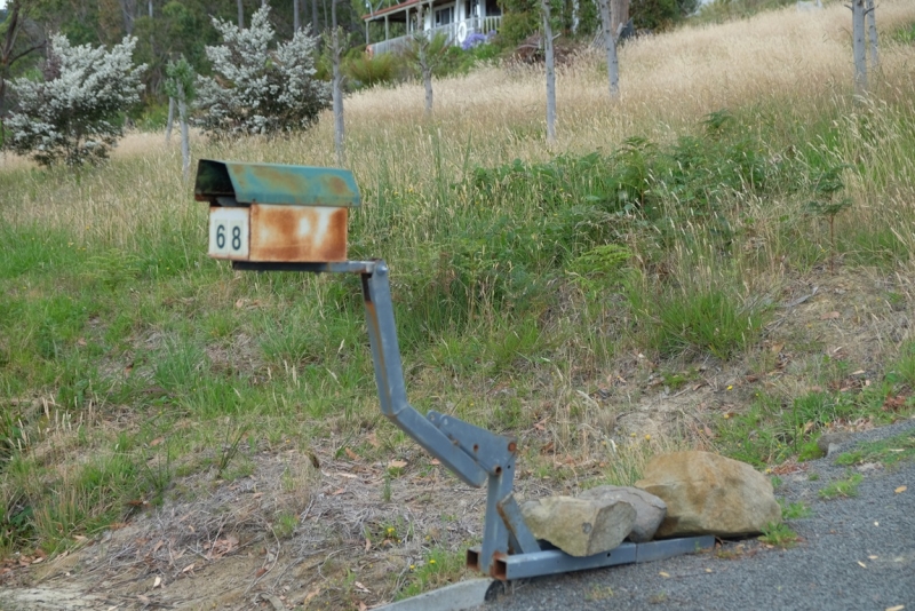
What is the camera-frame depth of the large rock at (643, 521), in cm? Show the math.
Edges: (594, 486), (652, 538)
True size across the view ~ 32.1 cm
Apparent size = sqrt((652 - 594)**2 + (538 - 486)**2) = 78 px
Focal length ~ 900 px
Depth = focal length * true size / apparent size = 900 * 32.1 / 78 = 370.4 cm
